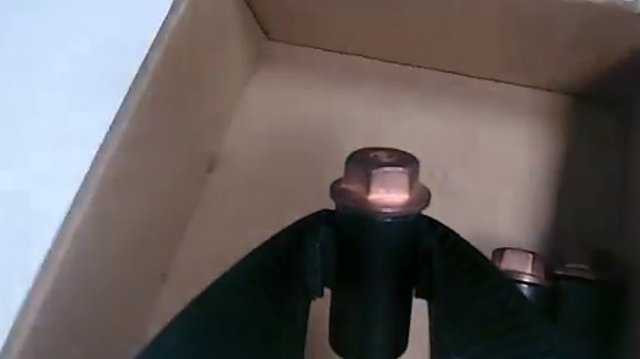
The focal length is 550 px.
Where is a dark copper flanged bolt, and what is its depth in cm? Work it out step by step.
Pixel: (380, 184)
Opposite edges: (380, 147), (380, 213)
Size in the image = 213 - 147 = 66 px
True size ≈ 1.5 cm
Depth = focal length * true size / size in the image = 550 * 1.5 / 66 = 12.5 cm
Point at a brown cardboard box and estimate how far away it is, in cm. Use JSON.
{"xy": [556, 111], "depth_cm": 19.7}
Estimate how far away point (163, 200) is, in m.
0.18
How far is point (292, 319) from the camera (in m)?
0.10
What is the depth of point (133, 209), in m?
0.16
